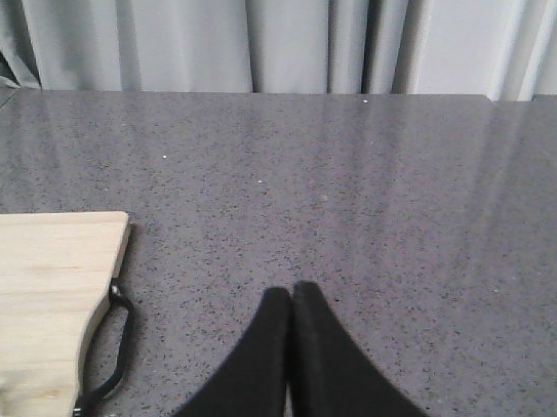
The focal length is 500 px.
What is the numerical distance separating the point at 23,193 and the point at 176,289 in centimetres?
21.3

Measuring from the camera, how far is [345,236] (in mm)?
456

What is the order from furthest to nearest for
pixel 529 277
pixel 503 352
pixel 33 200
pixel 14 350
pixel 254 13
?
1. pixel 254 13
2. pixel 33 200
3. pixel 529 277
4. pixel 503 352
5. pixel 14 350

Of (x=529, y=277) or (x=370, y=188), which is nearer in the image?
(x=529, y=277)

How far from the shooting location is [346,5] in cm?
66.0

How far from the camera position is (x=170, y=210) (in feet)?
1.582

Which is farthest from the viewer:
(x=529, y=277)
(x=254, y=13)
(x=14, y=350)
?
(x=254, y=13)

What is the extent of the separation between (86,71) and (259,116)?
26.3cm

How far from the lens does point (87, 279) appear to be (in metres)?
0.377

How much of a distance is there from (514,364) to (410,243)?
136mm

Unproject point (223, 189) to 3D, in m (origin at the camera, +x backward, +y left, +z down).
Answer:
(-0.515, 0.057, -0.020)

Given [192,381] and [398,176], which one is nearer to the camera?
[192,381]

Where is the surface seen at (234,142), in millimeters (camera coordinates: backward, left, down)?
(-602, 53, -79)

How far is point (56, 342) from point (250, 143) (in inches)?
13.15

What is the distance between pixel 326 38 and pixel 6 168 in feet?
1.408

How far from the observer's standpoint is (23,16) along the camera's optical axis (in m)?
0.663

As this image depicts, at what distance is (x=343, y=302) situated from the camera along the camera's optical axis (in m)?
0.387

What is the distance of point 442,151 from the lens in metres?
0.601

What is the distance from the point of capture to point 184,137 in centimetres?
60.8

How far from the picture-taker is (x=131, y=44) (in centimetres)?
71.4

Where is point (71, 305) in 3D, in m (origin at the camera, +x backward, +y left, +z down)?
(-0.356, 0.142, 0.066)

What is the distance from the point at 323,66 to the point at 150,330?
0.481 metres

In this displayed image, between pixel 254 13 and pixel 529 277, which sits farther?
pixel 254 13
